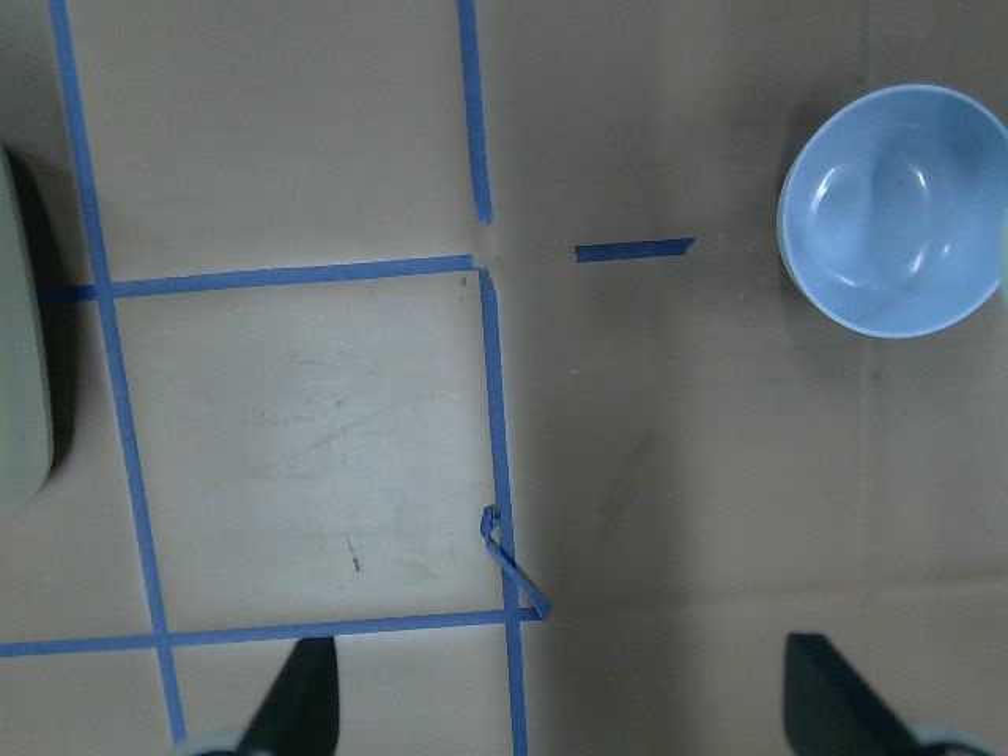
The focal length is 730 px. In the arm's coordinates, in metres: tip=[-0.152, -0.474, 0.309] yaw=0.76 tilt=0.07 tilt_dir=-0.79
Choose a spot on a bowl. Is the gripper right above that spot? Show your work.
Bowl: pixel (893, 197)
Spot straight below the gripper: (526, 384)
Gap right in the image: about 0.225 m
Gap up in the image: about 0.115 m
Image right, in the arm's axes = (cos(yaw), sin(yaw)) = (cos(0.76), sin(0.76)) = (0.725, 0.689)
Image up, in the arm's axes = (-sin(yaw), cos(yaw)) = (-0.689, 0.725)
Move = gap right * image right + gap up * image up = 0.225 * (0.725, 0.689) + 0.115 * (-0.689, 0.725) = (0.084, 0.238) m
New position = tip + move = (-0.152, -0.474) + (0.084, 0.238) = (-0.068, -0.236) m
Length of the move = sqrt(0.084^2 + 0.238^2) = 0.252 m
Lined up (within 0.02 m)? 0.252 >= 0.02, so no
